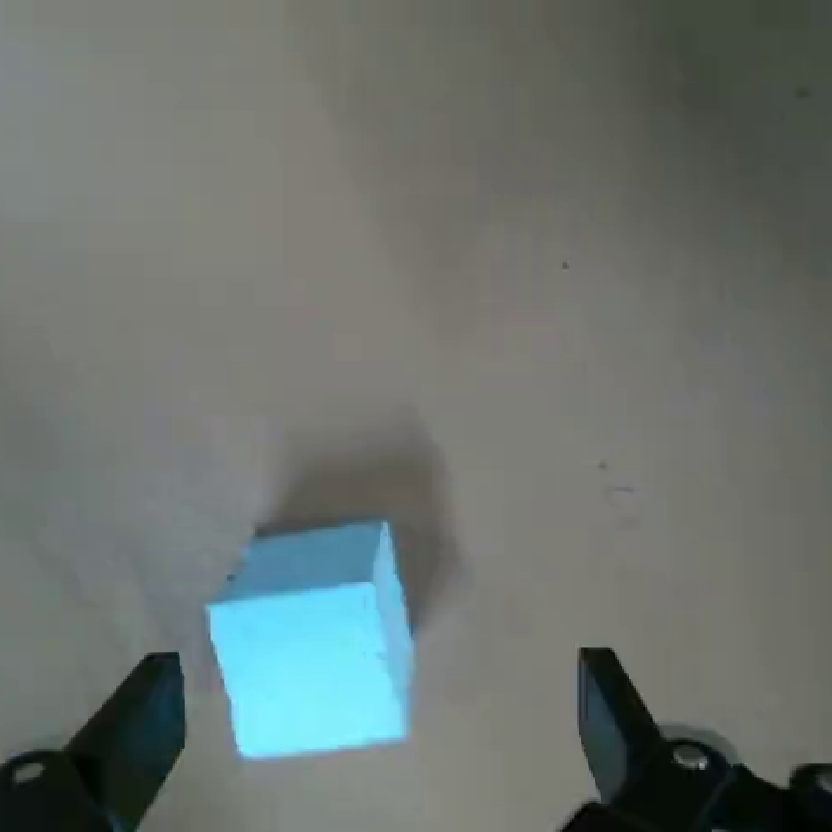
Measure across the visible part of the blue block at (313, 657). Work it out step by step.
Real size ≈ 8.1 cm
Edge pixels: (296, 534), (327, 750)
Apparent size = √((327 − 296)² + (750 − 534)²) = 218 px
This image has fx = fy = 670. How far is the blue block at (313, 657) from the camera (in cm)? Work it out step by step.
Depth = focal length × real size / apparent size = 670 × 8.1 / 218 = 24.9 cm
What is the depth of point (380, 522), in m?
0.277
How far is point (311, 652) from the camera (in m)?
0.229
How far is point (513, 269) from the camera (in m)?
0.258
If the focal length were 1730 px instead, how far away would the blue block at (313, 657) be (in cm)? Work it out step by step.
Depth = focal length × real size / apparent size = 1730 × 8.1 / 218 = 64.3 cm
